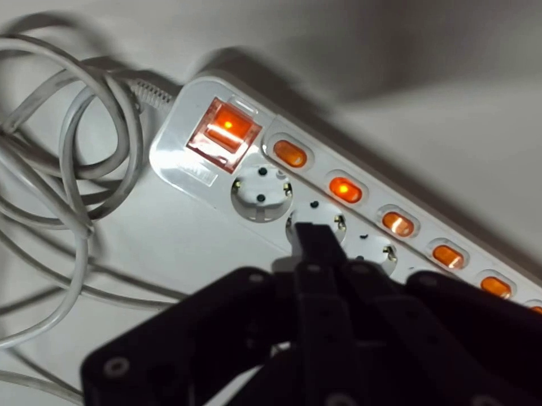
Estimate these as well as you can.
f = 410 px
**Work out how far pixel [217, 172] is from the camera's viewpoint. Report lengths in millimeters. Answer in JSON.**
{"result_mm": 255}

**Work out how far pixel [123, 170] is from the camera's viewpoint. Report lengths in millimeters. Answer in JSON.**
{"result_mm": 292}

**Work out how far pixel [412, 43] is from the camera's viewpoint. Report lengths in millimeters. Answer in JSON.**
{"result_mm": 263}

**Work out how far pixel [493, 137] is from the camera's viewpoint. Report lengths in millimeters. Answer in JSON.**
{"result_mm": 287}

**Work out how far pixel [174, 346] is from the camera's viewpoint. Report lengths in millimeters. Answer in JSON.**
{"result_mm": 90}

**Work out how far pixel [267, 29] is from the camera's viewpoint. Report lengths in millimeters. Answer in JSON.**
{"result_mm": 258}

